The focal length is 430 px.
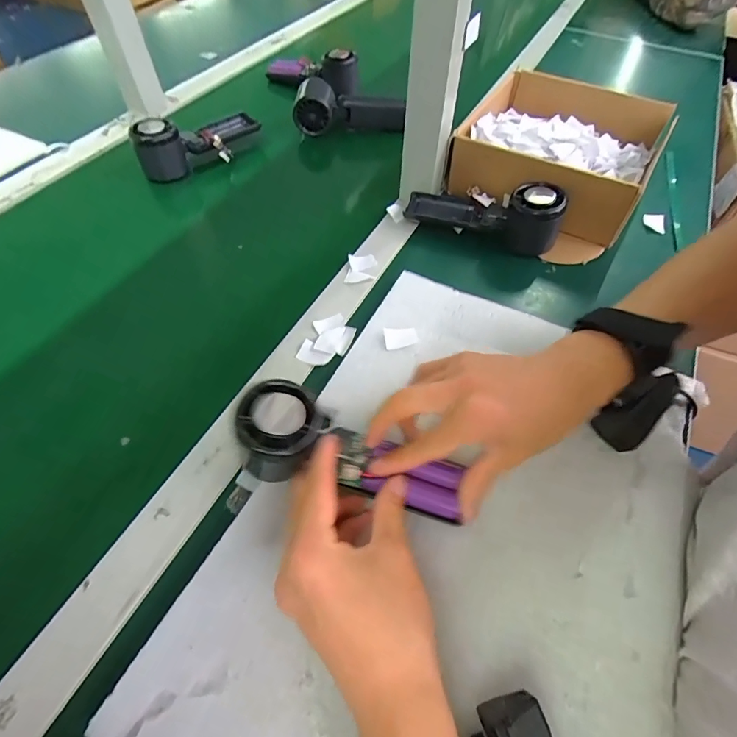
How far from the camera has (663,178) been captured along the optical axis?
0.56 meters

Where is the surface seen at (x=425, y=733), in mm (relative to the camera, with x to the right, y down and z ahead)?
(24, 156, 183)

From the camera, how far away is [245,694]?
0.23m

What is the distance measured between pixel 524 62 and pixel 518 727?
117.2 cm

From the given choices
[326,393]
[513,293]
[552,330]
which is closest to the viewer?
[326,393]

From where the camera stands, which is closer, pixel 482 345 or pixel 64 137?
pixel 482 345

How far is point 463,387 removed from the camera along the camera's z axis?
264mm

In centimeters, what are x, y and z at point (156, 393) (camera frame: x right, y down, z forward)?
(-24.0, 2.9, 48.3)

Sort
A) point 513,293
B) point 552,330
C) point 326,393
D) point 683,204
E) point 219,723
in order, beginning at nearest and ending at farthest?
point 219,723 < point 326,393 < point 552,330 < point 513,293 < point 683,204

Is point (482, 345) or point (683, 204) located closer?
point (482, 345)

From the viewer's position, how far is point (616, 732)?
223 millimetres

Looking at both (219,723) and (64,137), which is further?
(64,137)

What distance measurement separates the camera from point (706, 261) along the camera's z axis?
302mm

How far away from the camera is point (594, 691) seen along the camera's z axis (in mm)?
232

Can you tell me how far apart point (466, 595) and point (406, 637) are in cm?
7.9

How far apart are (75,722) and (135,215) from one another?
55.3cm

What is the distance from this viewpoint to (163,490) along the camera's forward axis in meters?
0.31

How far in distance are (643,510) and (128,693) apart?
13.17 inches

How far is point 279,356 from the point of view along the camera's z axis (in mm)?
381

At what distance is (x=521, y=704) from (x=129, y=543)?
253 mm

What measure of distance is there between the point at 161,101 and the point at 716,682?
84.6cm

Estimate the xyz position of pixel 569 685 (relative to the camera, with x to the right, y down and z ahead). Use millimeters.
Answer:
(111, 175, 235)

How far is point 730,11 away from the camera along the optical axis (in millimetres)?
834
